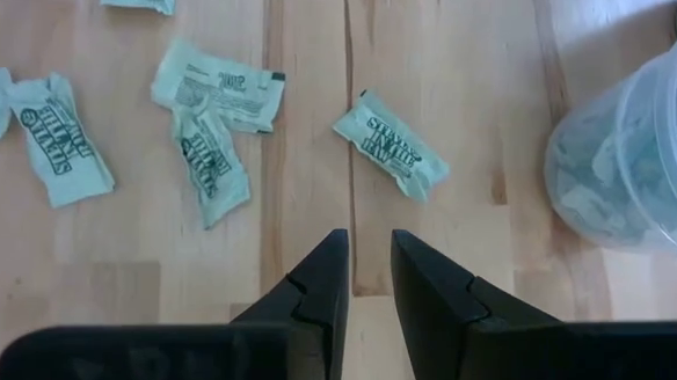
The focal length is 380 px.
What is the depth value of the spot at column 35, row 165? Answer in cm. 16.1
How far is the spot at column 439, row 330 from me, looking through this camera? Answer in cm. 7.5
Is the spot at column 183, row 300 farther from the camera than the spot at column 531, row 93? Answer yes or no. no
